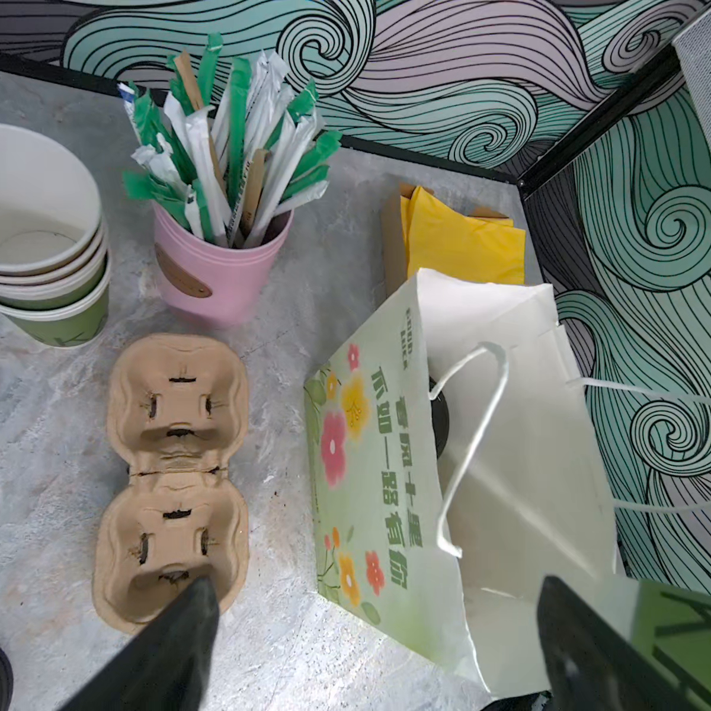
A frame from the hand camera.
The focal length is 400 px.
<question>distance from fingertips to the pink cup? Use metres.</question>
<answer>0.300 metres in a straight line.</answer>
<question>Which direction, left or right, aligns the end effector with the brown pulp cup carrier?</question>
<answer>Left.</answer>
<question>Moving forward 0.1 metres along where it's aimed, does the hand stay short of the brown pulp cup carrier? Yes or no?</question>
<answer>yes</answer>
